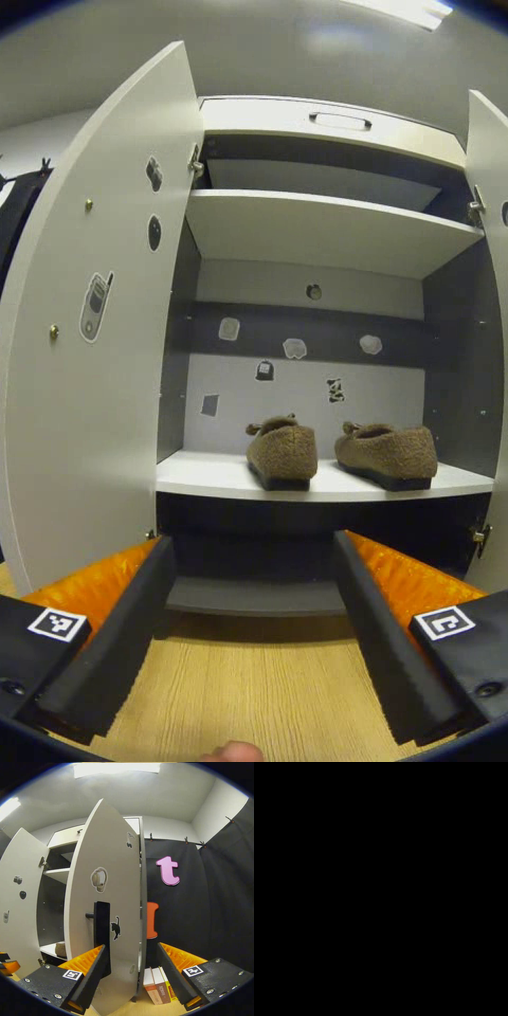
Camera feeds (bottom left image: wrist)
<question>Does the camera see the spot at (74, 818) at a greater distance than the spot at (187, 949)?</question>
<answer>Yes</answer>
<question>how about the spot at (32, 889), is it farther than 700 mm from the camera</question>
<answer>No</answer>
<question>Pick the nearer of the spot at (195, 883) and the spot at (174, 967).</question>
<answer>The spot at (174, 967)</answer>
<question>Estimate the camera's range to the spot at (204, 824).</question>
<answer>1129 mm</answer>
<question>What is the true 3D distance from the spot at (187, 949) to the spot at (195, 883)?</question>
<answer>538 mm</answer>
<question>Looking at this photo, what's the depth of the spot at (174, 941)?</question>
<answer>626 mm</answer>
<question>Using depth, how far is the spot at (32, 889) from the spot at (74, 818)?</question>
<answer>2035 mm</answer>
